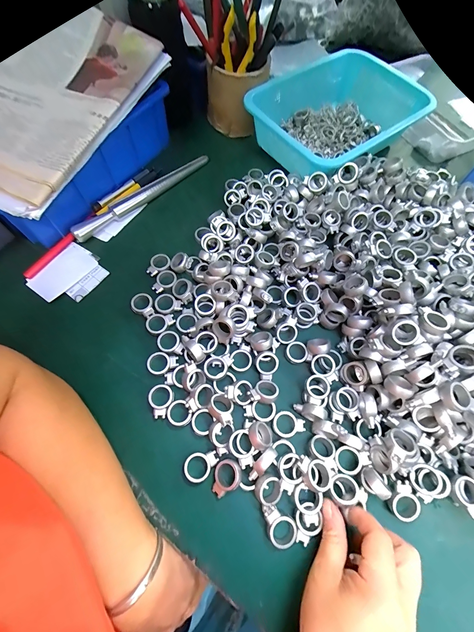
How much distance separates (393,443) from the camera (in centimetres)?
25.7

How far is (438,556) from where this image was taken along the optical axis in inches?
9.97

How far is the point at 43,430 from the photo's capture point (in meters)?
0.227

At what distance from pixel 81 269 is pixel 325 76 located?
500mm

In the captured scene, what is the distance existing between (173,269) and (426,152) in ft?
1.603

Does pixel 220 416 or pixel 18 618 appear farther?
pixel 220 416

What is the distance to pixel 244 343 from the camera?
0.326m

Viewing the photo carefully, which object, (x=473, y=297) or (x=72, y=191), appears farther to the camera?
(x=72, y=191)

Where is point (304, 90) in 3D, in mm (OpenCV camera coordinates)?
(112, -373, 450)

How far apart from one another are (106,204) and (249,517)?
438 mm

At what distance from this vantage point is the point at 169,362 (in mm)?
309

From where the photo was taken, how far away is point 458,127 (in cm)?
50.4

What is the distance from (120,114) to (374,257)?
14.56 inches

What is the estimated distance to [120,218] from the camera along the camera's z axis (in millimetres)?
406

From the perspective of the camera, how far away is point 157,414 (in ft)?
0.943

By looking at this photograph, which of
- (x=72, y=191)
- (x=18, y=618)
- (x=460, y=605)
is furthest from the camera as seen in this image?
(x=72, y=191)

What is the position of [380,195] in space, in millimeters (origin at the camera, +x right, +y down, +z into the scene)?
(203, -171, 383)

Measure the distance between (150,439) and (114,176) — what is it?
0.368 metres

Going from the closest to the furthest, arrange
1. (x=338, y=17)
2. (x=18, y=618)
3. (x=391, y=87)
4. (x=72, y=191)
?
(x=18, y=618) < (x=72, y=191) < (x=391, y=87) < (x=338, y=17)

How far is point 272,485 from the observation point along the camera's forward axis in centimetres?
26.8

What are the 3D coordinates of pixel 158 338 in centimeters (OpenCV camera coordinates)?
(-9.4, 2.7, 32.2)

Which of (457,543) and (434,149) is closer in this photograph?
(457,543)

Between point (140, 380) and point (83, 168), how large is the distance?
267mm
